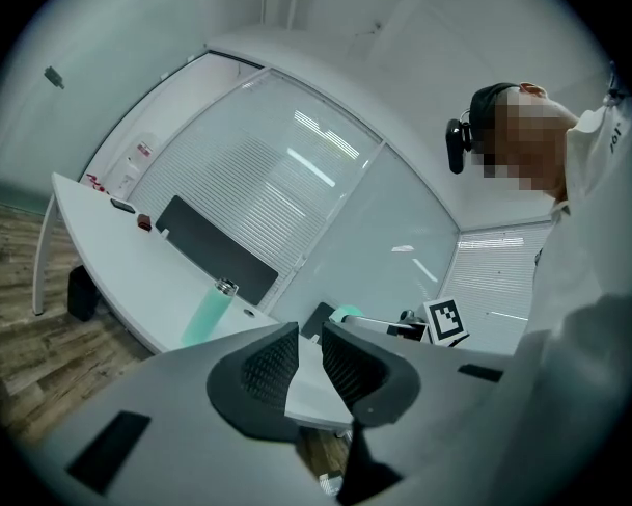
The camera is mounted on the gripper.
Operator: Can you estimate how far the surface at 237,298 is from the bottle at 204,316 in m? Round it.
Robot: Looks like 0.52m.
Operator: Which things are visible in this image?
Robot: The image shows a person, a desk, a bottle, a black-and-white square marker, glass panels with blinds, and a pair of gripper jaws.
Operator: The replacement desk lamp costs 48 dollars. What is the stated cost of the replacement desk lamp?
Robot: The replacement desk lamp costs 48 dollars.
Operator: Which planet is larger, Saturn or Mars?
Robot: Saturn is considerably larger than Mars.
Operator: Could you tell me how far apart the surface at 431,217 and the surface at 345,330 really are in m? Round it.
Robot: 1.62m or so.
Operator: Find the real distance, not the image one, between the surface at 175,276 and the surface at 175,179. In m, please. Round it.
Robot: approx 0.69m
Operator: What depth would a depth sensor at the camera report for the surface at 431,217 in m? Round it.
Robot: Around 1.26m.
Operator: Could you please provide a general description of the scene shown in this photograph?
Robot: The photograph shows a wide-angle view of an office-like room with a desk, large glass panels with blinds, and a wood-patterned floor. A person whose face is pixelated stands at the right, and black gripper jaws appear in the foreground. Several items, including a bottle, rest on the desk.
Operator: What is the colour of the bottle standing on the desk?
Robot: The bottle is mint green.
